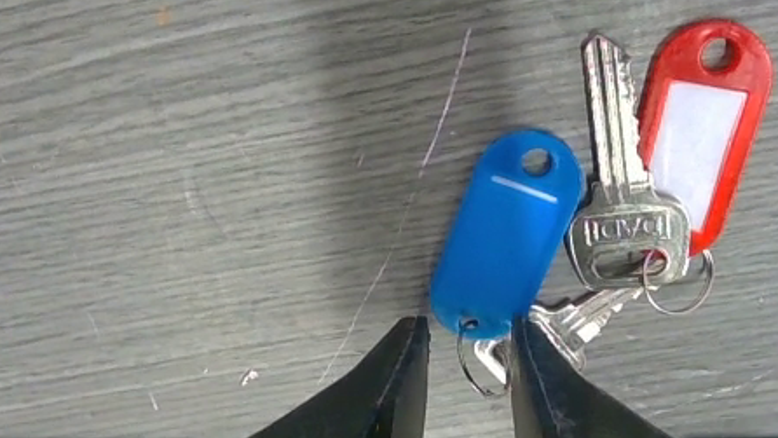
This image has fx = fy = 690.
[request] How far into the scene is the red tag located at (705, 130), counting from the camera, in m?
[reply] 0.130 meters
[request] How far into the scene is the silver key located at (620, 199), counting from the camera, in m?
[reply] 0.138 meters
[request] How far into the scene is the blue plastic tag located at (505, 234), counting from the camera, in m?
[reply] 0.138 meters
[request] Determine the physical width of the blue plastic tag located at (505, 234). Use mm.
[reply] 22 millimeters
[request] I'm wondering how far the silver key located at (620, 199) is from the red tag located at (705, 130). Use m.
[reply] 0.021 meters
